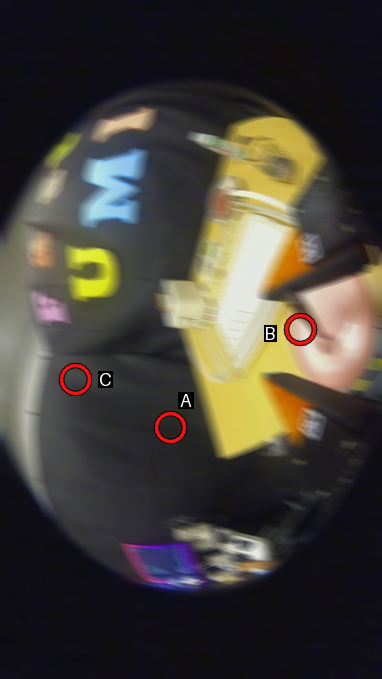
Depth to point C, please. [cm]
Roughly 83.7cm from the viewpoint.
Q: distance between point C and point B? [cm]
The distance is about 129.5cm.
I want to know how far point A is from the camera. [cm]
Depth: 84.8cm.
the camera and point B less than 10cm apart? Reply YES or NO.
NO
